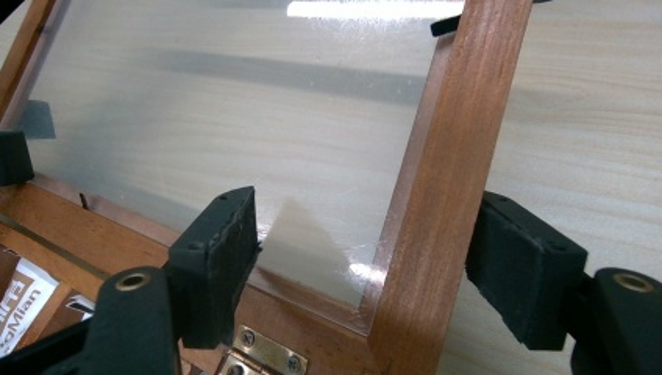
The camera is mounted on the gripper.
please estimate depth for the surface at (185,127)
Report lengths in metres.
0.225 m
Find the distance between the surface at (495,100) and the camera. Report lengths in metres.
0.089 m
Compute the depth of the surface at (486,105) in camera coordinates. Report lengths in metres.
0.089 m
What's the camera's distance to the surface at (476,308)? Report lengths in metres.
0.132 m
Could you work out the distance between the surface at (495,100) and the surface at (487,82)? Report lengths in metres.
0.007 m
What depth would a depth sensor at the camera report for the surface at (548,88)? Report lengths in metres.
0.166 m
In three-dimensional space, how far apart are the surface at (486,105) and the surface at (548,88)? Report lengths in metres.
0.106 m
